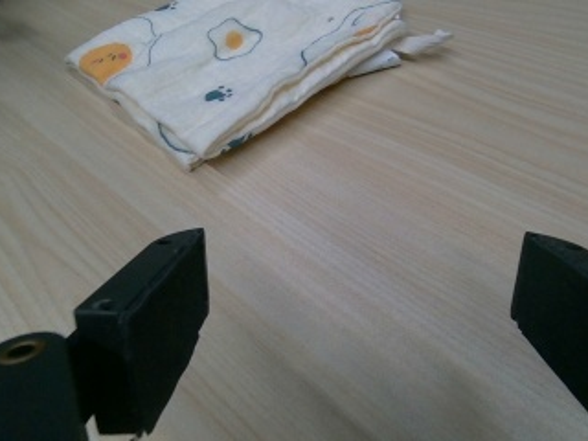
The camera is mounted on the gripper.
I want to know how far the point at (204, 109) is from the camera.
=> 19.0 centimetres
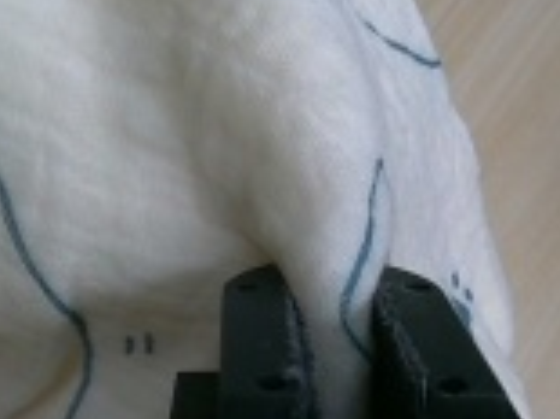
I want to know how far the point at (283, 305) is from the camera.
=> 8.6 centimetres
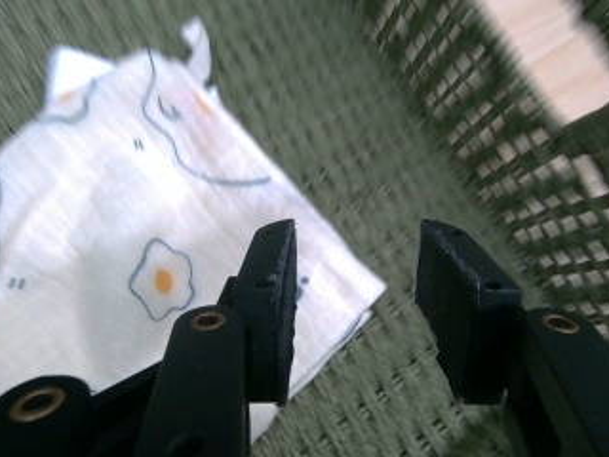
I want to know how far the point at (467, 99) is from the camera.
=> 18.7 centimetres
